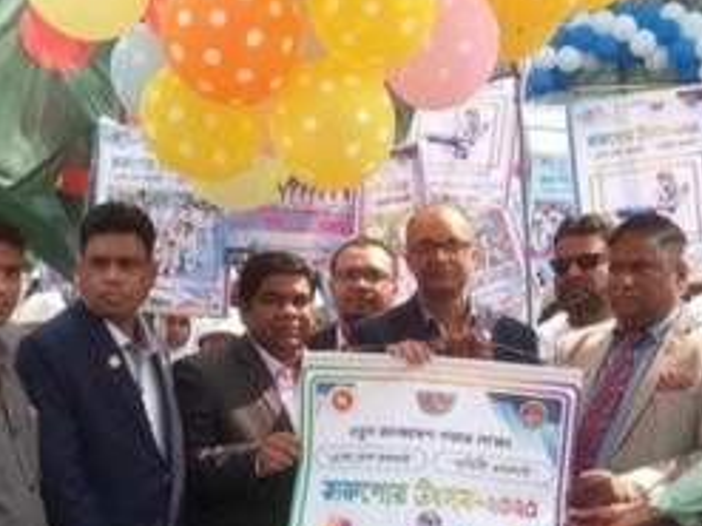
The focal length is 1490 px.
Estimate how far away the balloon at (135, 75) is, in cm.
483.2
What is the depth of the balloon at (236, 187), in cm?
464.8
